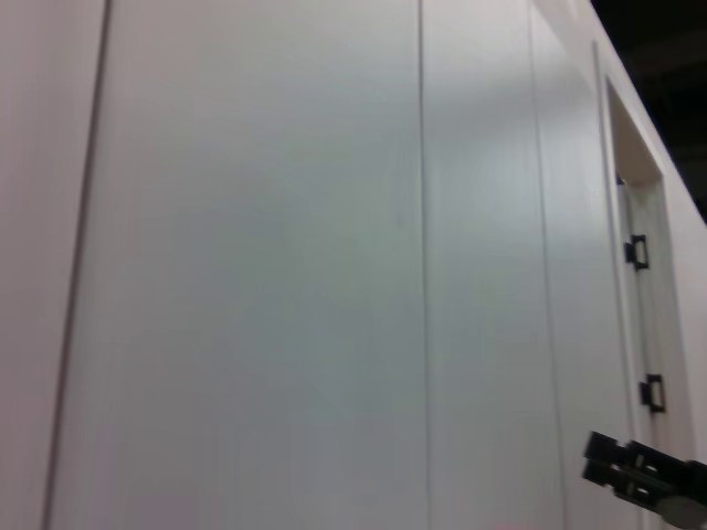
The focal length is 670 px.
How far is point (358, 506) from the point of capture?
0.49 metres

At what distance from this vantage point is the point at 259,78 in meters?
0.45

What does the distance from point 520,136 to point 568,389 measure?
319 millimetres

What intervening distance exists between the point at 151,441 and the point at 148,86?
7.67 inches

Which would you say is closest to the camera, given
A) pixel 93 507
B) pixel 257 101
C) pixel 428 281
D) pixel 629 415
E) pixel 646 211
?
pixel 93 507

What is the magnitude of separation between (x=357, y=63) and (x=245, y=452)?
0.31 metres

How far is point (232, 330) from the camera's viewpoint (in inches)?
16.14

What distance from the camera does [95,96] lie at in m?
0.35

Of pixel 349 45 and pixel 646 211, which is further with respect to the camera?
pixel 646 211

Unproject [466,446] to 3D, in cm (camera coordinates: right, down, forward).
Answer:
(11.1, 16.6, 62.5)

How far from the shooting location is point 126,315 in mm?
355

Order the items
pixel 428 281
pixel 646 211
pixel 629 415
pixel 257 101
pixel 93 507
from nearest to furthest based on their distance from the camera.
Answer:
pixel 93 507
pixel 257 101
pixel 428 281
pixel 629 415
pixel 646 211

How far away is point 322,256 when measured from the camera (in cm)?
47.9

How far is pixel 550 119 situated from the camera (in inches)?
34.99

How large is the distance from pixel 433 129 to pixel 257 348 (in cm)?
30.2

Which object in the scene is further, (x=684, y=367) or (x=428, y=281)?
(x=684, y=367)

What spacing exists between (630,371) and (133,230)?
910 millimetres

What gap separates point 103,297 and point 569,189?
72.8 cm

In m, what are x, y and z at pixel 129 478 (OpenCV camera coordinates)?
(-0.111, 0.109, 0.350)

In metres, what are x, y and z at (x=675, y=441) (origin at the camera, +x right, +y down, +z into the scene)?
(0.628, 0.331, 1.297)

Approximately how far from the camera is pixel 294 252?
18.02 inches

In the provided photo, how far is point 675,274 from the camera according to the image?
1349 millimetres
